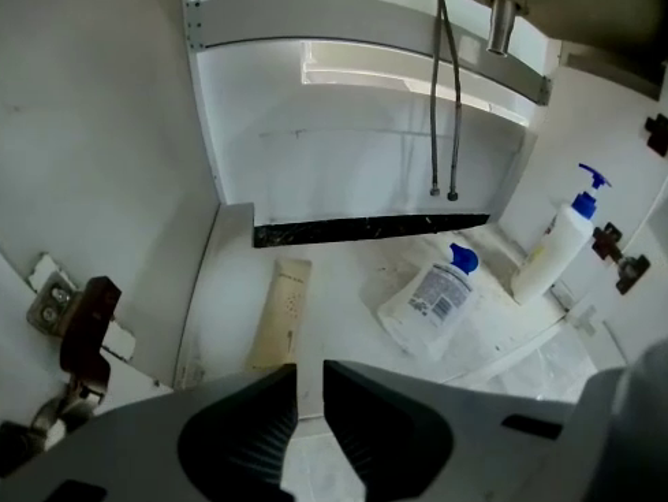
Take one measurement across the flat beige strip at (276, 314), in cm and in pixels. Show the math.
Physical span: about 4.7 cm
Opposite edges: (261, 312), (302, 319)
Span in the image = sqrt((302 - 261)^2 + (319 - 312)^2) = 42 px
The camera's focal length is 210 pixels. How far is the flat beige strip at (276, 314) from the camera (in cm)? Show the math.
Depth = focal length * physical span / span in the image = 210 * 4.7 / 42 = 23.5 cm
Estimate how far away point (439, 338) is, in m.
0.166
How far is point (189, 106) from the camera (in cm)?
23.3
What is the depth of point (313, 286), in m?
0.250
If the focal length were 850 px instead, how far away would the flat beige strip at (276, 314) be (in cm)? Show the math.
Depth = focal length * physical span / span in the image = 850 * 4.7 / 42 = 95.1 cm
